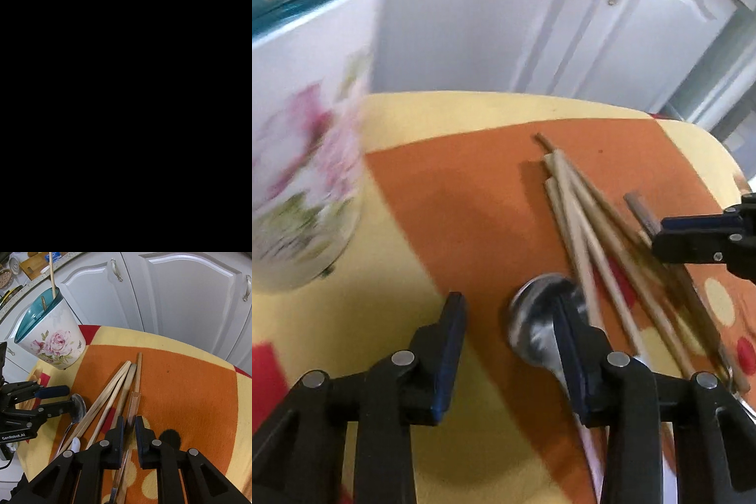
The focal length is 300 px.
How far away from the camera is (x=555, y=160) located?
18.0 cm

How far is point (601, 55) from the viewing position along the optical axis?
0.519 meters

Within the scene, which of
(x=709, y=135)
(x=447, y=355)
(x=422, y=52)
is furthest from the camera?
(x=422, y=52)

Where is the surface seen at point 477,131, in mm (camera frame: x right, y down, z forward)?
(-17, -77, 181)

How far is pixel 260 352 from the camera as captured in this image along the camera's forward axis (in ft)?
0.316

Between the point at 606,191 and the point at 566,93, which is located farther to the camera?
the point at 566,93

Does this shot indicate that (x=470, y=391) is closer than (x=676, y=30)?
Yes

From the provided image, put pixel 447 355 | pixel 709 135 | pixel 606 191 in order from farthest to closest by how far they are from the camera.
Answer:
pixel 709 135 → pixel 606 191 → pixel 447 355

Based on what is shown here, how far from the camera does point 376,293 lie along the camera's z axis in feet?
0.411

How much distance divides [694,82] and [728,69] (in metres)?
0.131

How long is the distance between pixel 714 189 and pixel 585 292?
0.209 m

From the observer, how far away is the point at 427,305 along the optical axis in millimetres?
130

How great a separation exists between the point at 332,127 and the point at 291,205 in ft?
0.082

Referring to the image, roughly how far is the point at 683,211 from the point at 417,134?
0.203 metres

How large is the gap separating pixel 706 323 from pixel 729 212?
7.4cm

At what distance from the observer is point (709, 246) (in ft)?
0.418

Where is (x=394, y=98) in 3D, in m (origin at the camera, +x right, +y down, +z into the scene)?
(-0.074, -0.102, 0.176)

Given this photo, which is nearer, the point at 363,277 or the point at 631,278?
the point at 363,277

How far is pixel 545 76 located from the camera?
21.42 inches

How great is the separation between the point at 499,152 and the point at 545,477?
0.587ft

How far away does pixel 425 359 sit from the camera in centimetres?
8.2

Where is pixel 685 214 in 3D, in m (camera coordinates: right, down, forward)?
(0.144, -0.028, 0.209)

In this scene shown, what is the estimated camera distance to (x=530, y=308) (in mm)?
132
